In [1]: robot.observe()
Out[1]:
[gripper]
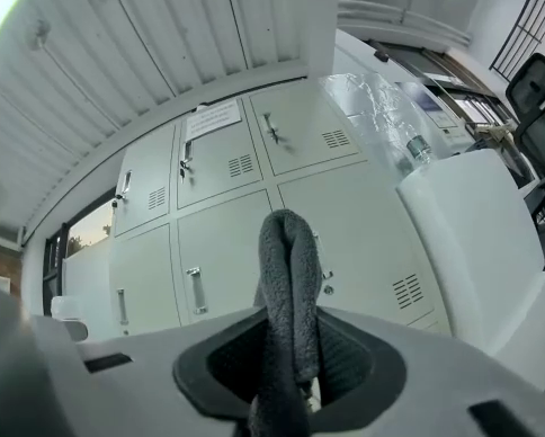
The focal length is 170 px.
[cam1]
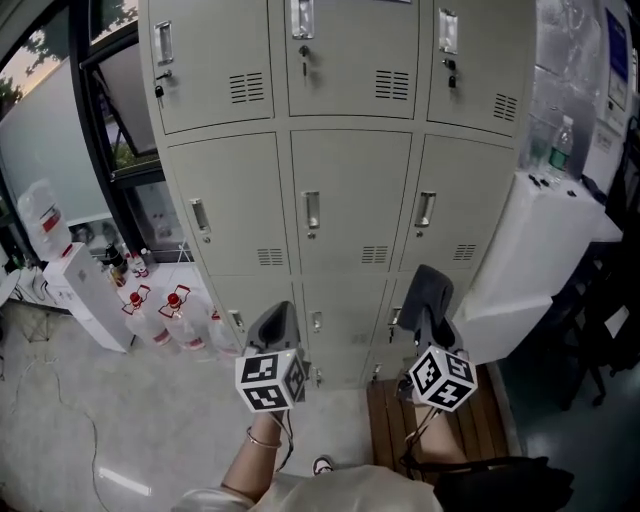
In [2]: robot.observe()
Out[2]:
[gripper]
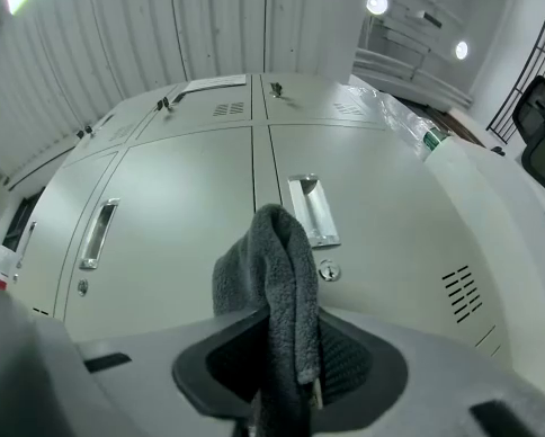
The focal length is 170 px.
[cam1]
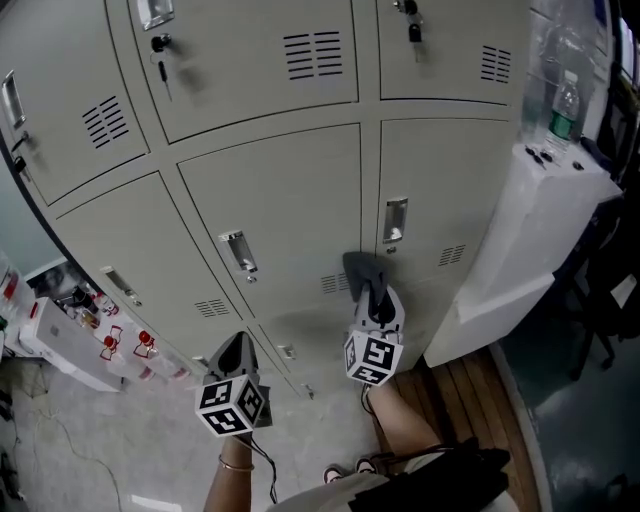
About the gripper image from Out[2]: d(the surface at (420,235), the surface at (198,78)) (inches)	78
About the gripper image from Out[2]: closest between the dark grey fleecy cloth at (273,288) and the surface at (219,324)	surface at (219,324)
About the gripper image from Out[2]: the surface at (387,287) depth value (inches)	6
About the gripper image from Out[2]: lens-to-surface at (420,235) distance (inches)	7
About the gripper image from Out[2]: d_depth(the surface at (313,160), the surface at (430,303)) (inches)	5
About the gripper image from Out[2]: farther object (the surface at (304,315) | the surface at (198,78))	surface at (198,78)
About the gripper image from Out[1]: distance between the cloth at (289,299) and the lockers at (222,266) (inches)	13
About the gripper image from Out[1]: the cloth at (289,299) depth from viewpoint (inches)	4
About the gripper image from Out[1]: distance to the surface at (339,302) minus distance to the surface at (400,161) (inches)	-5
